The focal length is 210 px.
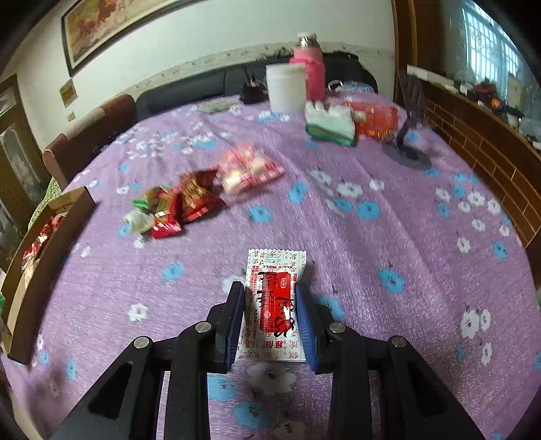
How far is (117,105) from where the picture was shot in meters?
1.147

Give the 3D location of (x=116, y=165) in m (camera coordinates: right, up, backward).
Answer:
(-0.336, 0.152, -0.354)

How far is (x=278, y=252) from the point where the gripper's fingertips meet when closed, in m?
0.027

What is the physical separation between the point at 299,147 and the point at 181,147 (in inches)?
8.08

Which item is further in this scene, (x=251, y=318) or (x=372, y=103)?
(x=372, y=103)

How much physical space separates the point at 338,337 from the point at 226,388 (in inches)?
3.11

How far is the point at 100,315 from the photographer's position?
0.136m

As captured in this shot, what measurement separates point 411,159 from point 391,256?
18.6 cm

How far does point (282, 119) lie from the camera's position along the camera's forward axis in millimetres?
342

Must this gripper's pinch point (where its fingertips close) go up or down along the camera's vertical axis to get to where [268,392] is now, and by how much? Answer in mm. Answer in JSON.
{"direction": "down", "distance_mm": 56}

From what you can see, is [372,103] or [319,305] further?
[372,103]

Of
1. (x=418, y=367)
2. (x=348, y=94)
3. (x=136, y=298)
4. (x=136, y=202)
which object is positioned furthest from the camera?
(x=348, y=94)

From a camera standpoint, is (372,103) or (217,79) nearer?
(372,103)

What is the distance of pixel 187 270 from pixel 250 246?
0.182 ft

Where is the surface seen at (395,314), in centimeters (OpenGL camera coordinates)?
(8.5, -5.4, -11.2)

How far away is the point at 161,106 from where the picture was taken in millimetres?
1234

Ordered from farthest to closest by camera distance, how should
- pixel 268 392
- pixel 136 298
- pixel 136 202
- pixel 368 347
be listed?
pixel 136 202
pixel 136 298
pixel 268 392
pixel 368 347

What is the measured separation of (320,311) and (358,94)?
596 mm

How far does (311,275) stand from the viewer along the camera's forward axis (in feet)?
0.472

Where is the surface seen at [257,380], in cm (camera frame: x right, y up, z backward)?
(-0.6, -8.7, -10.1)

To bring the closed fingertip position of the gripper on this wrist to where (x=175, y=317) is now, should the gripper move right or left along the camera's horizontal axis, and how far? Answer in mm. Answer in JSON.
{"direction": "left", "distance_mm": 69}

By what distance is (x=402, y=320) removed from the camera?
10.8cm

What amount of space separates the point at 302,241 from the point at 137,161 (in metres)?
0.358

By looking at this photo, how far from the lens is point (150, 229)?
0.652 ft

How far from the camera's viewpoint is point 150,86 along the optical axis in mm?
1268

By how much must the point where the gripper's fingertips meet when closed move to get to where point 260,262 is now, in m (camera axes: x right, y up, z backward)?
(-0.006, 0.018, -0.006)

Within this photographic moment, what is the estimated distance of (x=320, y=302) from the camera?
12.9cm
